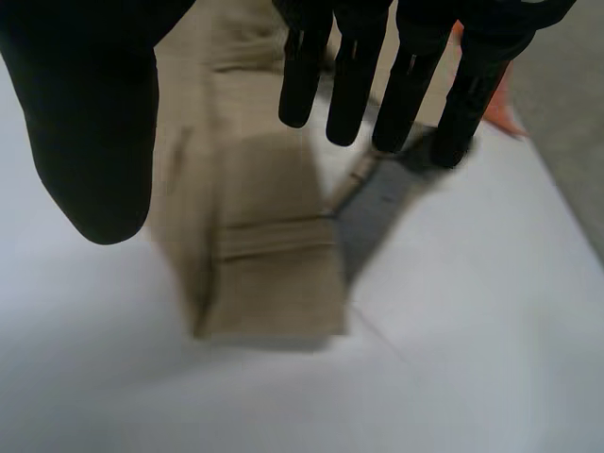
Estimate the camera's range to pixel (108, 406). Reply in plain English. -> Pixel (108, 406) sits about 0.210 meters away.
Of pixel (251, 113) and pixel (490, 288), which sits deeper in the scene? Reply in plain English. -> The farther one is pixel (490, 288).
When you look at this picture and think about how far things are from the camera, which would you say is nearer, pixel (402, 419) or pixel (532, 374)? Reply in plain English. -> I'd say pixel (402, 419).
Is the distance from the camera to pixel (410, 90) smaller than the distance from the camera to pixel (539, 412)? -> Yes
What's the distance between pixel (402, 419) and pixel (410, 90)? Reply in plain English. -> Straight line: 0.230 meters.
